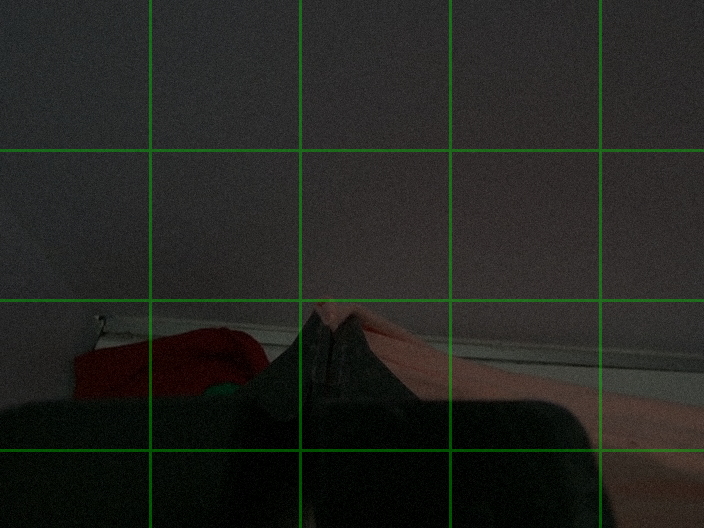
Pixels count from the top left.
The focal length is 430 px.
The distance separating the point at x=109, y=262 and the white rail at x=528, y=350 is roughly 615 mm.
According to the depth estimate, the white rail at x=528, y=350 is 682 mm from the camera.
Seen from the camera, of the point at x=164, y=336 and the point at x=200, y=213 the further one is the point at x=164, y=336.
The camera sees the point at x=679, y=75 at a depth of 313 mm.
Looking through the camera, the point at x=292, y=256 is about 512 mm away.
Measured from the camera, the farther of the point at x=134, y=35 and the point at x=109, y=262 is the point at x=109, y=262.
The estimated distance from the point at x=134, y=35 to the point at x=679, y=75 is 394 mm.
